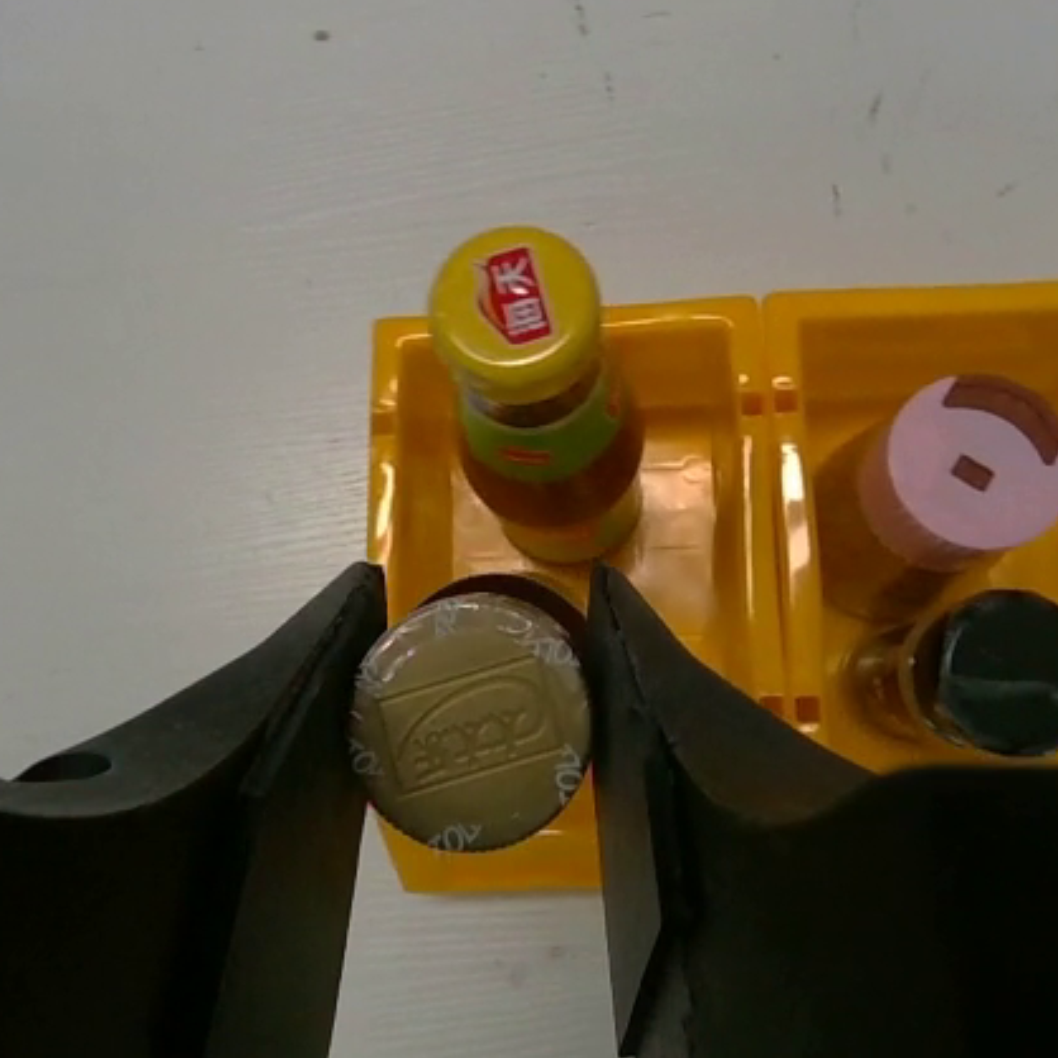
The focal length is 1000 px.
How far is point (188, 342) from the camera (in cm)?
40.2
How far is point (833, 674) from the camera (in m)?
0.34
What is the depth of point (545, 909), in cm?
34.1
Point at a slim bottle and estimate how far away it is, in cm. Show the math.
Location: (965, 477)
Edges: (887, 423), (980, 565)
Size in pixels = sqrt((980 - 887)**2 + (565 - 423)**2) = 170 px
Actual size ~ 4.3 cm
Distance = focal length * actual size / size in pixels = 1000 * 4.3 / 170 = 25.3 cm
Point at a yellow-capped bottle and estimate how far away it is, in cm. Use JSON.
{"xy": [547, 421], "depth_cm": 21.0}
